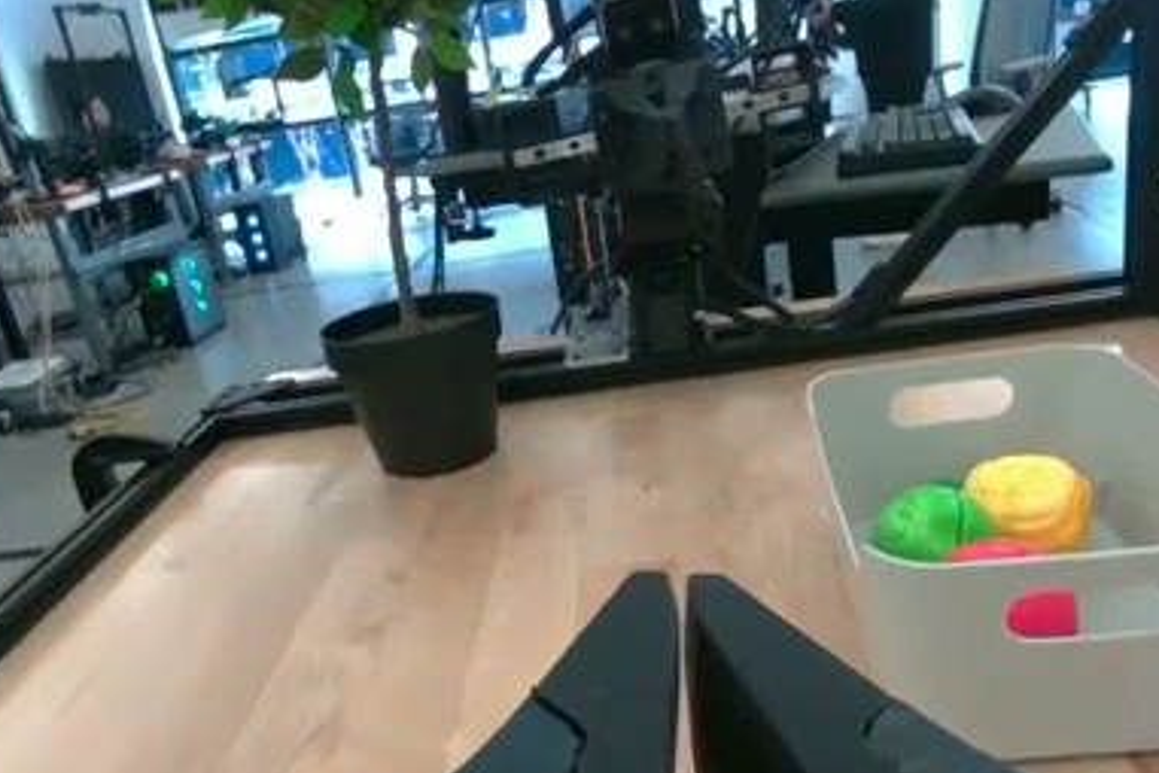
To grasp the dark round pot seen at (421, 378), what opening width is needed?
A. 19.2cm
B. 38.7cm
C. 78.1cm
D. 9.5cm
D
